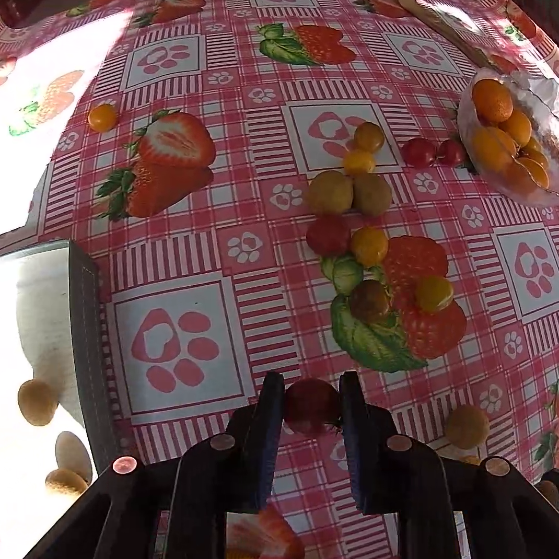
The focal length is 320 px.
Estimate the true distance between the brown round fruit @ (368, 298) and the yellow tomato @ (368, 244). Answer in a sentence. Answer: The estimated distance from the yellow tomato @ (368, 244) to the brown round fruit @ (368, 298) is 2.9 cm.
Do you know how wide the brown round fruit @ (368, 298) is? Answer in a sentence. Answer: Width-wise, the brown round fruit @ (368, 298) comes in at 2.1 cm.
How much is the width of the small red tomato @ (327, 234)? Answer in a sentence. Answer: To grasp the small red tomato @ (327, 234), the gripper must open about 2.3 cm.
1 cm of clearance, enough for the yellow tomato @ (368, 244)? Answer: No
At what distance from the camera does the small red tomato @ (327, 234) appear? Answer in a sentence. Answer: The camera sees the small red tomato @ (327, 234) at a depth of 16.8 cm.
